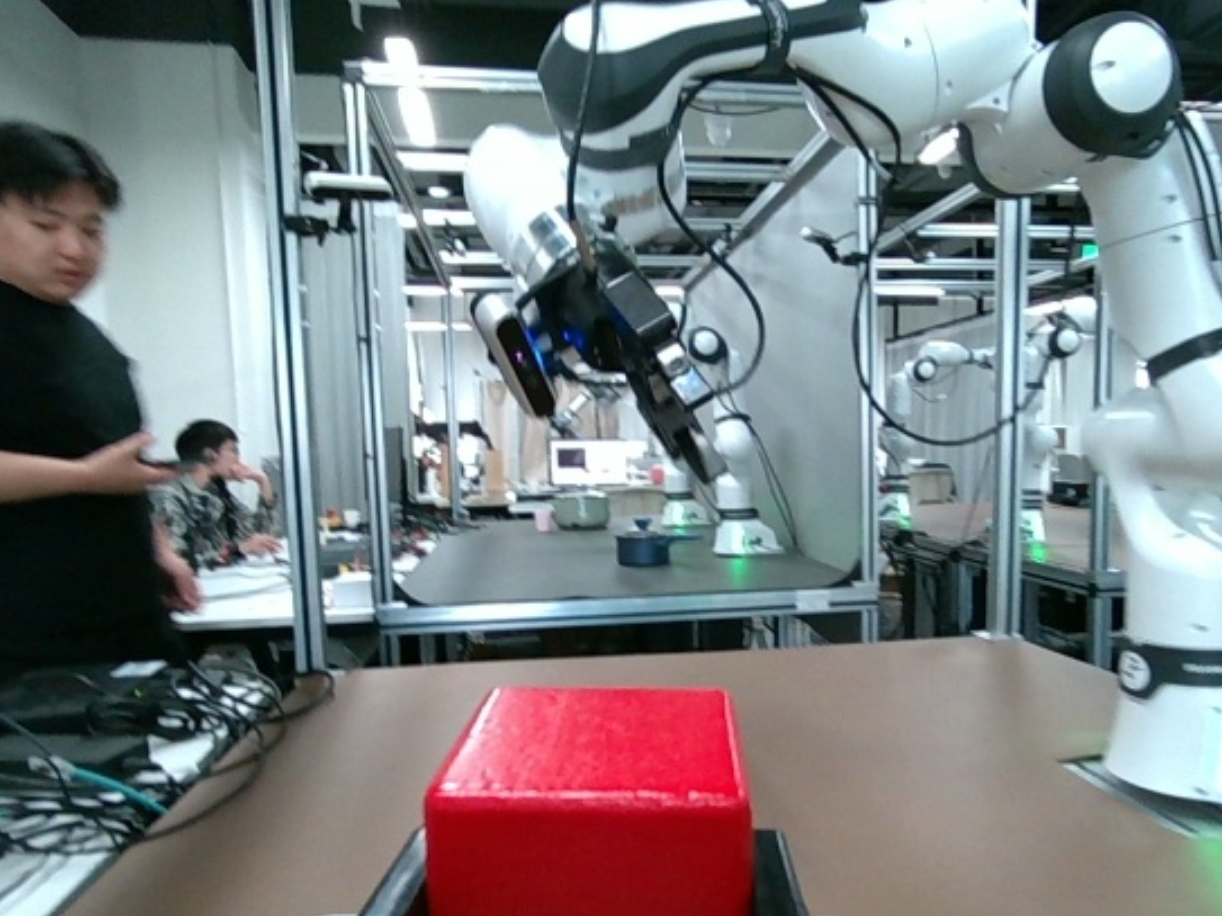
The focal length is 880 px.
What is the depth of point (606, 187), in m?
0.73
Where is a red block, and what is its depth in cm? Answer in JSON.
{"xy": [586, 811], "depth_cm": 13.1}
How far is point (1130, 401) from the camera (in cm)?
79.9
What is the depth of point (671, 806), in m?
0.13
